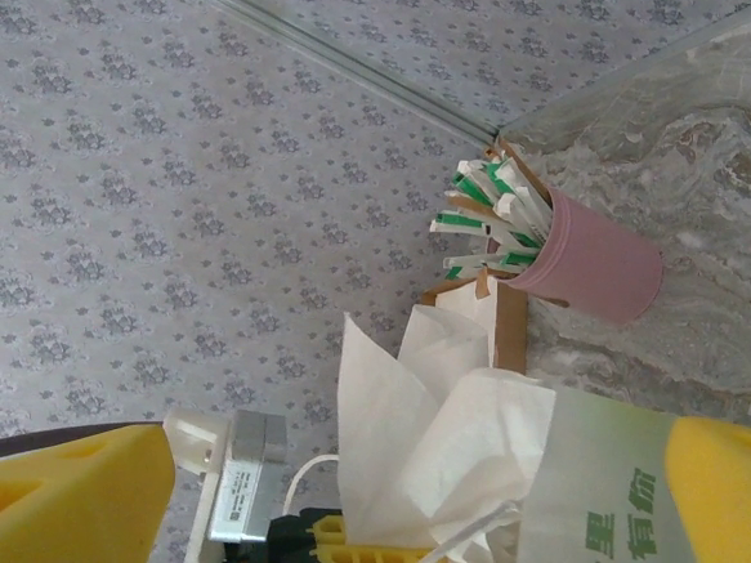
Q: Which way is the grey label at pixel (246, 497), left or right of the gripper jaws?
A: left
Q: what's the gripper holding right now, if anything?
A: nothing that i can see
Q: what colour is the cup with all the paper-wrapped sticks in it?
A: the cup is pink.
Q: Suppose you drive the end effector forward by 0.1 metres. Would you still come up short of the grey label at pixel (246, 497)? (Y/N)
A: N.
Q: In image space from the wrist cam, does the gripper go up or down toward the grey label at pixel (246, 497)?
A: down
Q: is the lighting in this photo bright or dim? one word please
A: dim
